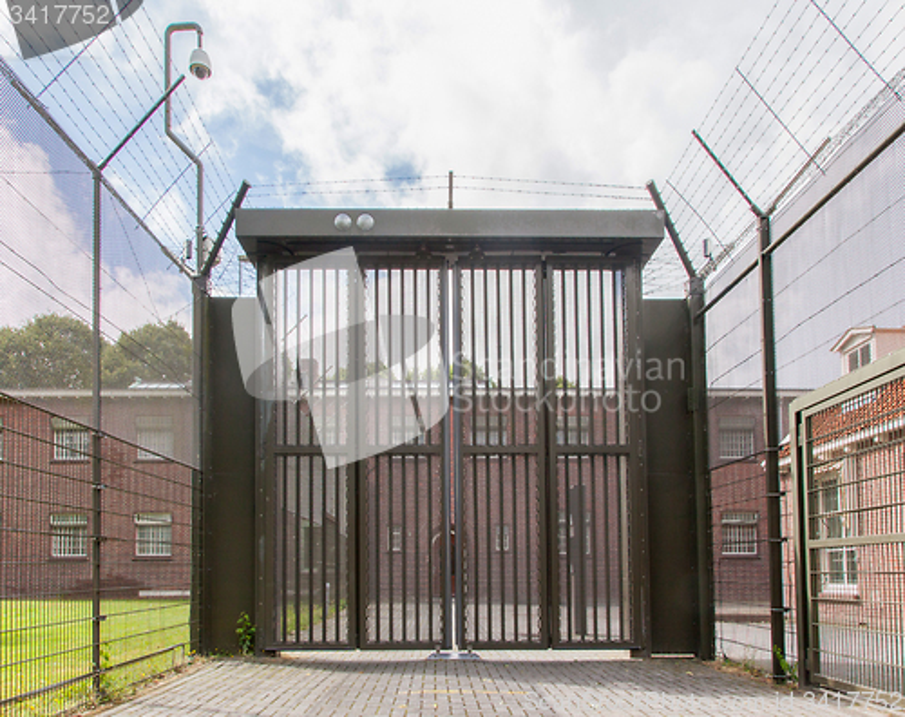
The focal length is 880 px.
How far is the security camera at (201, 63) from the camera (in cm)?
760.5
